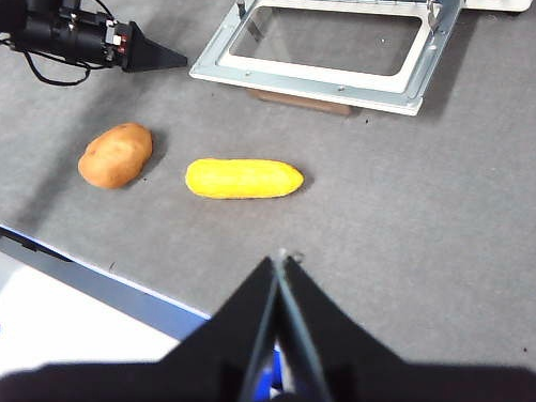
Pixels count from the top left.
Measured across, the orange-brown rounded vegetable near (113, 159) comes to 64 millimetres.
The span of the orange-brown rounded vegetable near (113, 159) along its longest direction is 92 millimetres.
